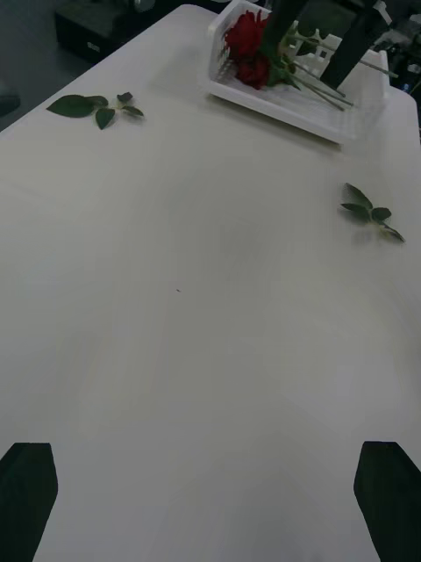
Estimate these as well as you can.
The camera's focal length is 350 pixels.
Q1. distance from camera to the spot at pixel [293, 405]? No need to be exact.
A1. Approx. 15 inches

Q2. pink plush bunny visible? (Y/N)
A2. N

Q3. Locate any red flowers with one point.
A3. [248, 48]

